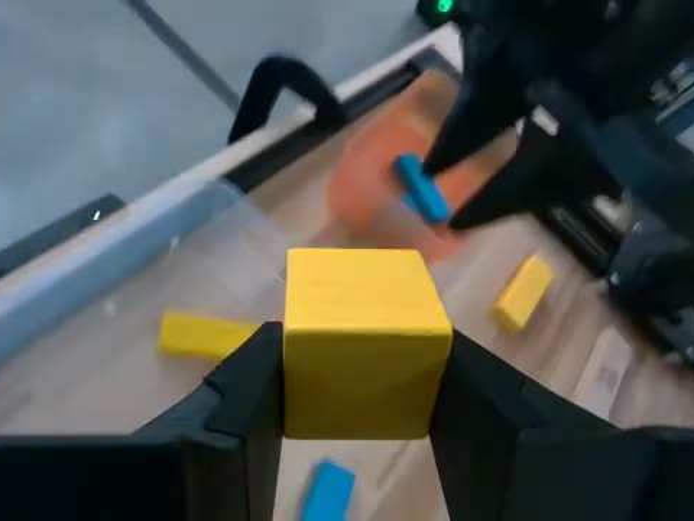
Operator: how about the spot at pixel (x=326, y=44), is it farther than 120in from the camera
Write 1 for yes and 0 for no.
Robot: 0
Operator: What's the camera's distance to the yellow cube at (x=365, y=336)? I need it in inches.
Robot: It's about 3.3in away.
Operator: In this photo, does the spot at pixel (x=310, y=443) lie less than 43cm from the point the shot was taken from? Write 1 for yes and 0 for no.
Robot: 1
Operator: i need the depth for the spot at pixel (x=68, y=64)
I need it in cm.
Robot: Close to 137.8cm.
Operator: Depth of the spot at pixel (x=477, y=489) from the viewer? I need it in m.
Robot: Around 0.074m.
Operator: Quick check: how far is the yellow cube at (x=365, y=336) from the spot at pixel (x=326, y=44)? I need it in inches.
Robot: Estimated: 81.5in.
